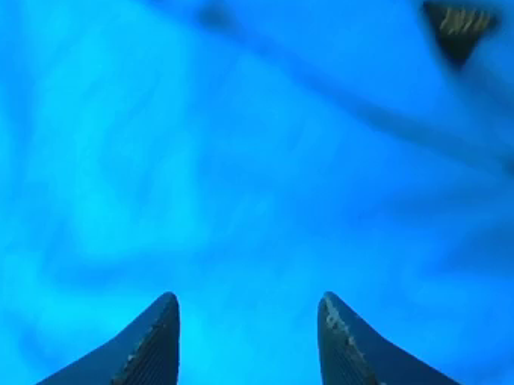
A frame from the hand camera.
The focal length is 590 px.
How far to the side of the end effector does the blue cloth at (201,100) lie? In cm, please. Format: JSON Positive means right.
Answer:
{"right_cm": -1.4}
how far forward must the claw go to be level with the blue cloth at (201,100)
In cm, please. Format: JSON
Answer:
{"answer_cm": 6.1}
